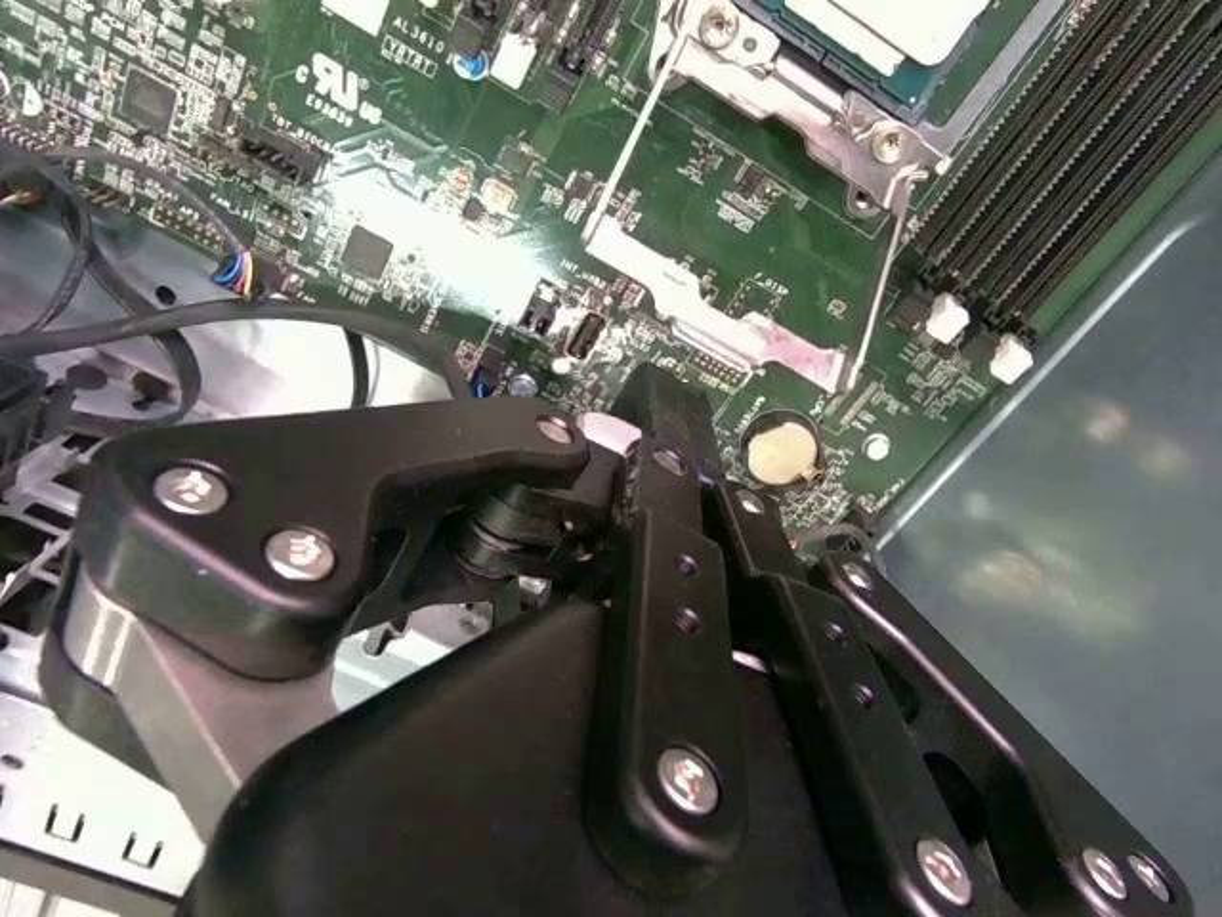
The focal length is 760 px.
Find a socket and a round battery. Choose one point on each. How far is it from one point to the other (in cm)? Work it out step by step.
Socket: pixel (812, 115), depth: about 17.0 cm
Round battery: pixel (778, 449), depth: about 21.2 cm
Gap across the image: about 7.5 cm
Depth gap = 21.2 - 17.0 = 4.2 cm
Total distance = sqrt(gap across the image^2 + depth gap^2) = sqrt(7.5^2 + 4.2^2) = 8.6 cm
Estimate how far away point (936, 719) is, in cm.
10.5
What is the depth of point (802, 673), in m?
0.090
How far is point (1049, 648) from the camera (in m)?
0.217
